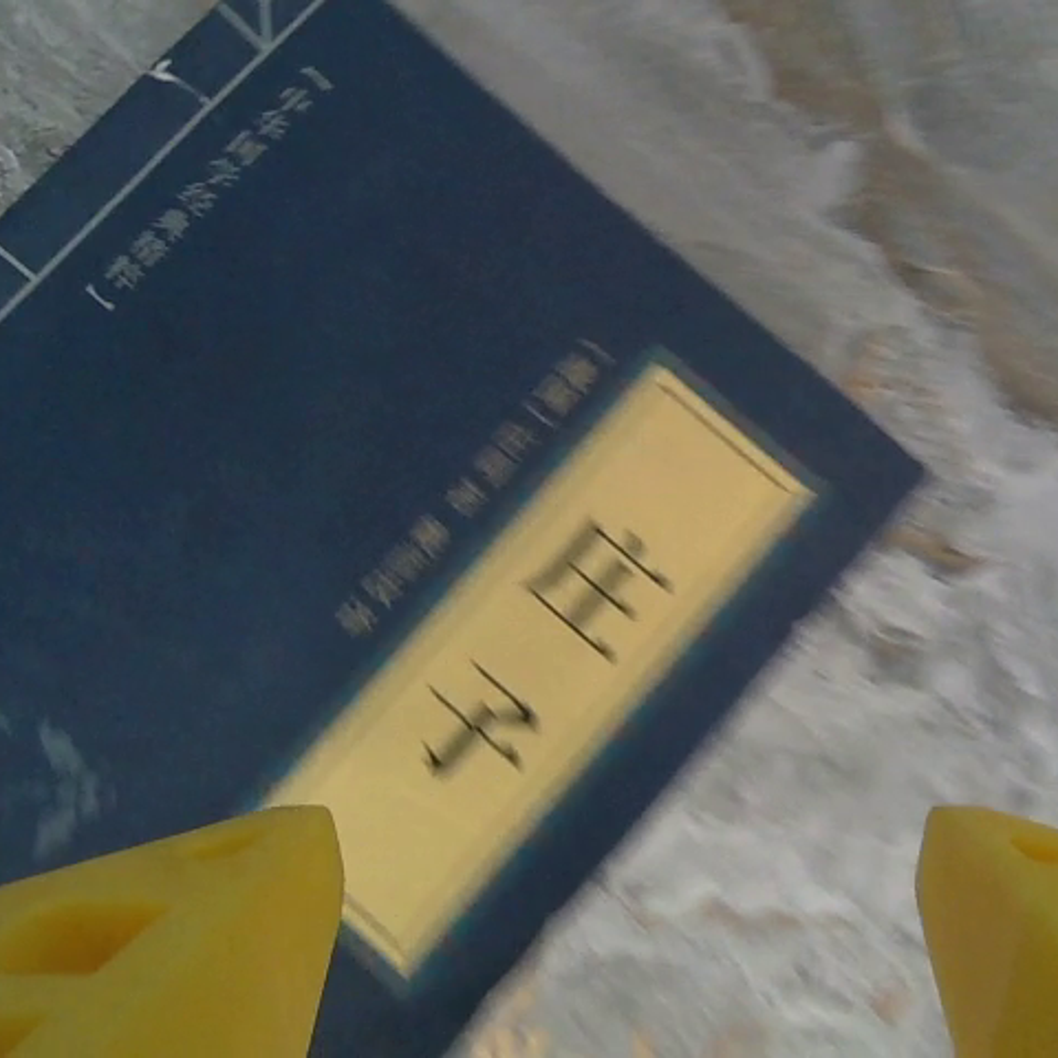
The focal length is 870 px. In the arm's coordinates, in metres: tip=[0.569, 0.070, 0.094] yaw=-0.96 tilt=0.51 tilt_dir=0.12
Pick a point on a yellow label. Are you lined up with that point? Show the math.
Yellow label: at (541, 651)
Going straight down, the gripper lands at: (562, 760)
Gap right in the picture: about -0.003 m
Gap up in the picture: about 0.017 m
Picture right, in the arm's axes = (cos(yaw), sin(yaw)) = (cos(-0.96), sin(-0.96)) = (0.574, -0.819)
Picture up, in the arm's axes = (-sin(yaw), cos(yaw)) = (0.819, 0.574)
Move = gap right * picture right + gap up * picture up = -0.003 * (0.574, -0.819) + 0.017 * (0.819, 0.574) = (0.012, 0.012) m
Goal = tip + move = (0.569, 0.070) + (0.012, 0.012) = (0.581, 0.082) m
Length of the move = sqrt(0.012^2 + 0.012^2) = 0.017 m
Lined up (within 0.02 m)? 0.017 < 0.02, so yes
